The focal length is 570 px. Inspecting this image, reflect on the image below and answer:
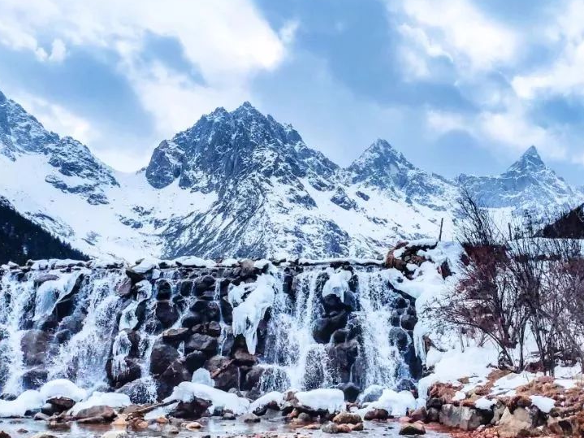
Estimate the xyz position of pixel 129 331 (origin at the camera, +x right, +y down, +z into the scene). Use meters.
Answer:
(-8.22, 5.75, 29.34)

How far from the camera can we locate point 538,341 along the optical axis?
18387mm

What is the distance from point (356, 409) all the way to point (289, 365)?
728 cm

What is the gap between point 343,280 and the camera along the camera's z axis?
30.6 m

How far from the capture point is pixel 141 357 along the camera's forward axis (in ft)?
93.0

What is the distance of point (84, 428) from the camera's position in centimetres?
1877

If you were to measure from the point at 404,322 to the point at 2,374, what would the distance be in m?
20.0

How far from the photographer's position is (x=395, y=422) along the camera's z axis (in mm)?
19137

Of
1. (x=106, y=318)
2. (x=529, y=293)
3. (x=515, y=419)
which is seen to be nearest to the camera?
(x=515, y=419)

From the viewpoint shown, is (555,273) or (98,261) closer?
(555,273)

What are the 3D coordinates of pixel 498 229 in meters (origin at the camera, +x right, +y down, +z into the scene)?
(8.48, 0.44, 22.82)

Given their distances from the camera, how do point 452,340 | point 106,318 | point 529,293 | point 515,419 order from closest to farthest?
point 515,419 → point 529,293 → point 452,340 → point 106,318

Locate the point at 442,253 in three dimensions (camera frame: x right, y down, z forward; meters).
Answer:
(8.46, 1.97, 31.43)

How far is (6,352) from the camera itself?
2957 centimetres

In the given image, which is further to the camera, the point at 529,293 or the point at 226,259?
the point at 226,259

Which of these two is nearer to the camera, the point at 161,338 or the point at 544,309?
the point at 544,309

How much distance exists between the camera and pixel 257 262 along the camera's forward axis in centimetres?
3263

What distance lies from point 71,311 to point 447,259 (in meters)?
20.9

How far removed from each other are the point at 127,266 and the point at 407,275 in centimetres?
1626

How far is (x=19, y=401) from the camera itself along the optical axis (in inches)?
896

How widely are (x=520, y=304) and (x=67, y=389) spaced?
18046 millimetres

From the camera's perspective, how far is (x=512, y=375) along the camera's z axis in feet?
59.3

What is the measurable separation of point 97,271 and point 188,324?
7.64 metres
